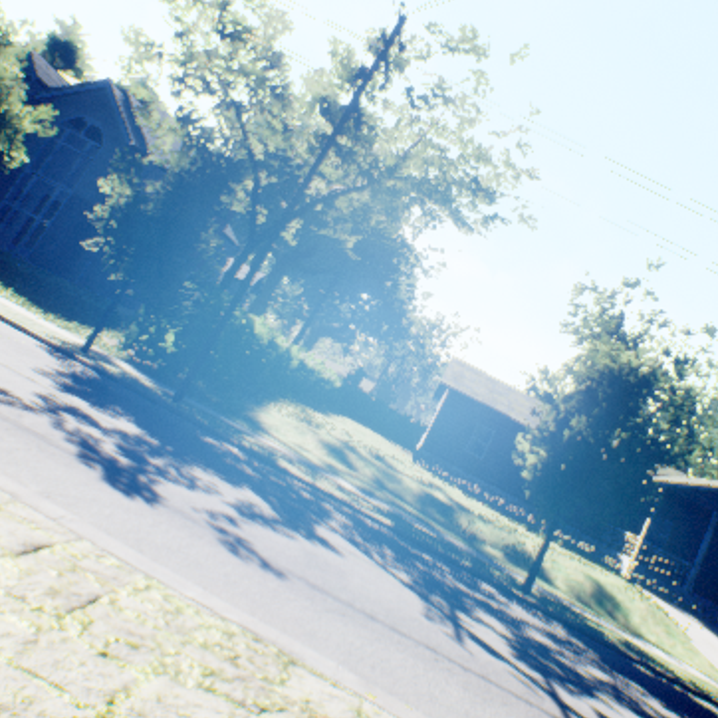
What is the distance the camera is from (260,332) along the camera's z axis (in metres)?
25.7

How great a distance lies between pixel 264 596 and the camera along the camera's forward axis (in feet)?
21.6

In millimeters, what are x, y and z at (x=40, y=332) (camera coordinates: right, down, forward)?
(-7499, -781, 16198)

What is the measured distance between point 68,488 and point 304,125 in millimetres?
76214

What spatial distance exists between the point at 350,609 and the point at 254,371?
20832mm

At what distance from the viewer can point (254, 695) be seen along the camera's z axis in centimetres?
451

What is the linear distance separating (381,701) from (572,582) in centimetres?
1636

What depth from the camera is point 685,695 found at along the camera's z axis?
1291 centimetres

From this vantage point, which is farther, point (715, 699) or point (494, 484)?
point (494, 484)

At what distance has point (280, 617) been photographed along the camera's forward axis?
623 cm

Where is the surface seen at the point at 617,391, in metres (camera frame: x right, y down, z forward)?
(6.11, 0.71, 14.43)

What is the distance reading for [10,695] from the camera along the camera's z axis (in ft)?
11.4

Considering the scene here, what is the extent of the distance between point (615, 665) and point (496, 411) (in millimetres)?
19881

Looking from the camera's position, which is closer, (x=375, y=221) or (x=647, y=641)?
(x=647, y=641)

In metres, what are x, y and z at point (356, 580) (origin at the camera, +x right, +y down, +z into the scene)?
(0.03, 2.86, 8.86)

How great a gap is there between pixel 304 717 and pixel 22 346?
37.7ft

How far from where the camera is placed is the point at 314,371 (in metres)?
38.8

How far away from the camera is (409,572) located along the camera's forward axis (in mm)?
11076

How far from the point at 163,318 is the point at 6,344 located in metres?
6.52

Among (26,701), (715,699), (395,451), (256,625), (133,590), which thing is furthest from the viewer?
(395,451)

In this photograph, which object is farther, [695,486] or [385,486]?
[695,486]

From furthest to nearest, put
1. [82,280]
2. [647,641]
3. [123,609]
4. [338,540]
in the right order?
[82,280] > [647,641] > [338,540] > [123,609]

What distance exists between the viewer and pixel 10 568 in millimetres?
4609
